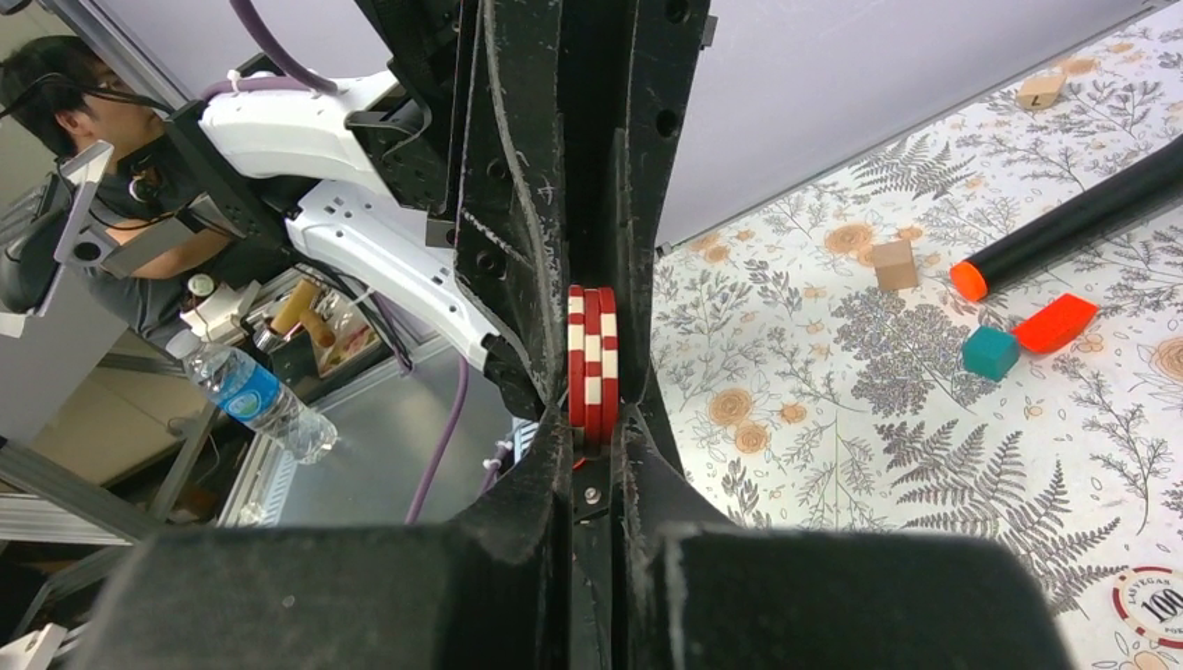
Would you mind estimating how wide the teal block is (millimeters)? 36
